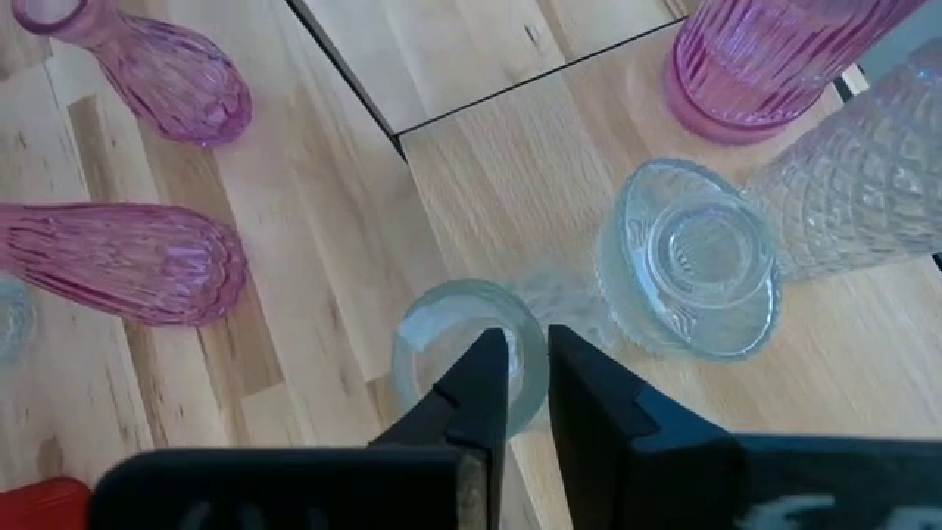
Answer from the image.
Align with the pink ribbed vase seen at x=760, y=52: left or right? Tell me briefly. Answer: Right, that's it.
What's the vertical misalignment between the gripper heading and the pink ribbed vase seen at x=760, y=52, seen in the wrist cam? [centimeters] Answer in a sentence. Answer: That's 6.7 centimetres up, gripper frame.
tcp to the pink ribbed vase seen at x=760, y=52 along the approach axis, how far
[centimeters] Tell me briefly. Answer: About 8.1 centimetres.
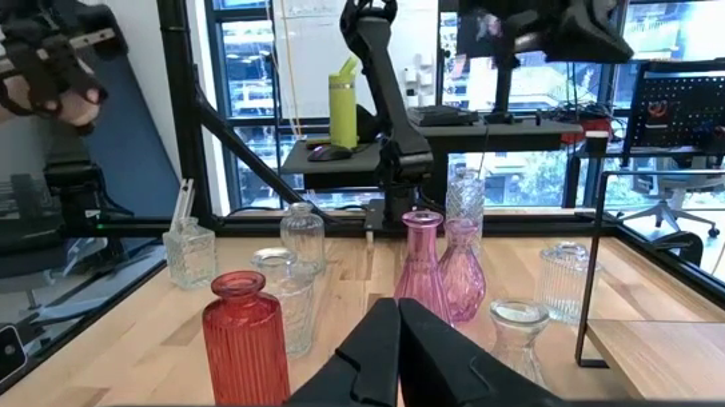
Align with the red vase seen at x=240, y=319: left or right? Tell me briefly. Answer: Left, that's it.
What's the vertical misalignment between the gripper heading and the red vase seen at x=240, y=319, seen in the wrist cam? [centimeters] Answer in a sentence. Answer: That's 8.7 centimetres down, gripper frame.
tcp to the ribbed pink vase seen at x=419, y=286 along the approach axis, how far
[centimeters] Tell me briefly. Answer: About 25.0 centimetres.
